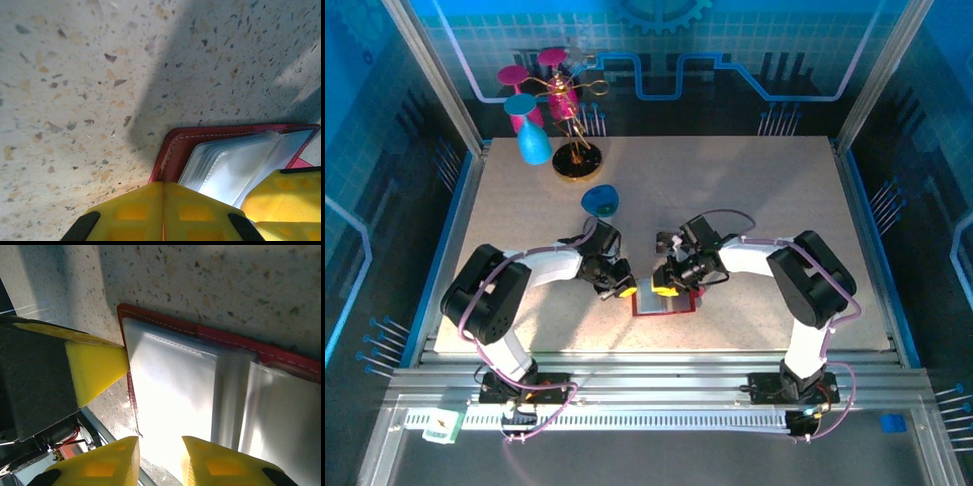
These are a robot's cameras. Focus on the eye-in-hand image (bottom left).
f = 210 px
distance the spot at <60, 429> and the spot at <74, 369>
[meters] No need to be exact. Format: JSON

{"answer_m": 0.33}

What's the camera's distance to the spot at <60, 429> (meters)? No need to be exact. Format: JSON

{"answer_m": 0.38}

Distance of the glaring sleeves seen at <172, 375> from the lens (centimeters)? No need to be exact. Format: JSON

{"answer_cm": 10}

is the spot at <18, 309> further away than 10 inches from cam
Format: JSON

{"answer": true}

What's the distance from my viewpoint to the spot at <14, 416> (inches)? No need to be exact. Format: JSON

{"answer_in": 4}

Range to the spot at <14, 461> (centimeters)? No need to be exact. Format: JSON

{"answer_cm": 32}

